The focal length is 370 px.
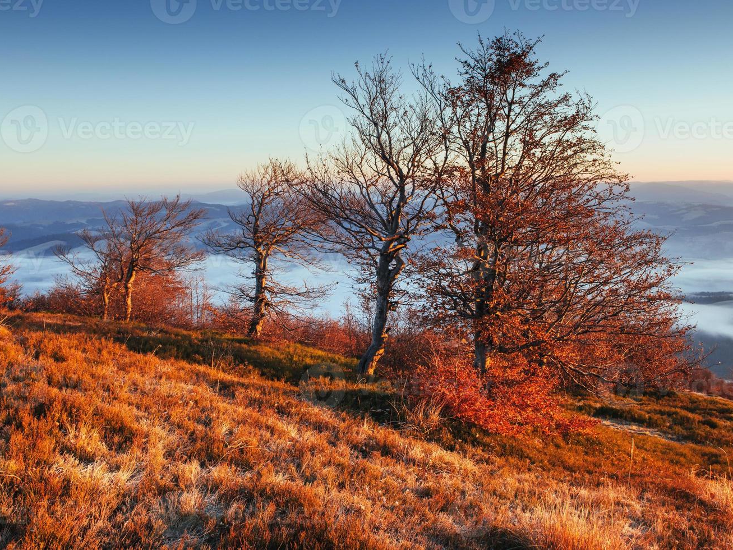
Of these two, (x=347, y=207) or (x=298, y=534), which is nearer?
(x=298, y=534)

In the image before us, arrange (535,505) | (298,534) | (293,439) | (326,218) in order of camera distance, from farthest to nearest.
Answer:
1. (326,218)
2. (293,439)
3. (535,505)
4. (298,534)

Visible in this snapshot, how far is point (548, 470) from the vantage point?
856 centimetres

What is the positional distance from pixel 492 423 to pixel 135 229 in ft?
93.3

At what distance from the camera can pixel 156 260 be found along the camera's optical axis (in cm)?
3040

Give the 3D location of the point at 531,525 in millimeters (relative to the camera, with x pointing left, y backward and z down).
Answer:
(-2034, -4606, 3072)

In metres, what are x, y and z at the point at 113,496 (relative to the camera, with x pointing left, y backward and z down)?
(2.62, -3.80, 2.28)

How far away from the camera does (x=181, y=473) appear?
4491 millimetres

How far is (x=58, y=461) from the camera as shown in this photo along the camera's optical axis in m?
4.13

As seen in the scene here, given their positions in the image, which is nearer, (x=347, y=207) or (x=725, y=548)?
(x=725, y=548)

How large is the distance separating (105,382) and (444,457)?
6.72 m

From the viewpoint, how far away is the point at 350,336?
45.6m

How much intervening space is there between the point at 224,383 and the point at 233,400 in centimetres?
136

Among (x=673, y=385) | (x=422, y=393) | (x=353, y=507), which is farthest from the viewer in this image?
(x=673, y=385)

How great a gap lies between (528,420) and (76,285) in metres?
45.6

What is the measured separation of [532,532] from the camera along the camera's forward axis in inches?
170

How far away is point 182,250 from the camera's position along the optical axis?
31.9 meters

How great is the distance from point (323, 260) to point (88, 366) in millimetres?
16148

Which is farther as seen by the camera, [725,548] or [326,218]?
[326,218]

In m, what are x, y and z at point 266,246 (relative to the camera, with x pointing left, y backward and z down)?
(5.70, -21.05, -1.66)

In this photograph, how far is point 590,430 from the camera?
463 inches

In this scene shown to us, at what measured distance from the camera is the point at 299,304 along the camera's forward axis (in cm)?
2281

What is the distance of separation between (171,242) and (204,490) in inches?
1165
